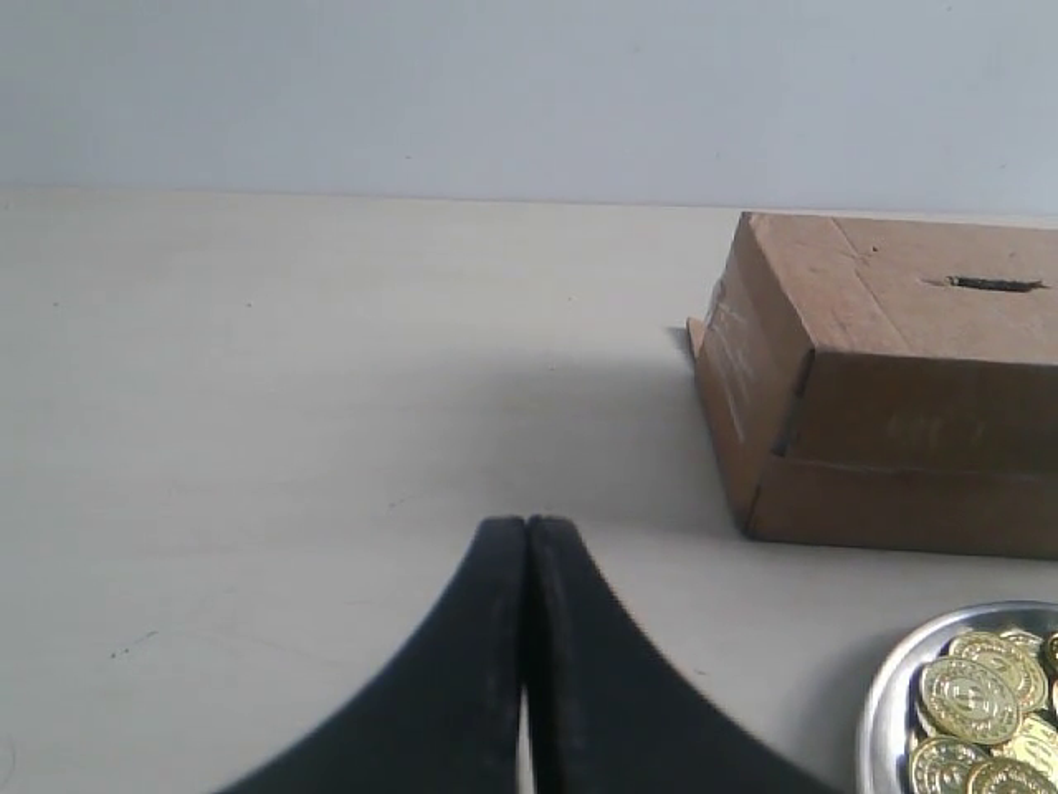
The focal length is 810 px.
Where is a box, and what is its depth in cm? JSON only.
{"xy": [893, 414], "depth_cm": 32.7}
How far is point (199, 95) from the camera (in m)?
0.612
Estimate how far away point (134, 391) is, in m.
0.435
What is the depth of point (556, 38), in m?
0.606
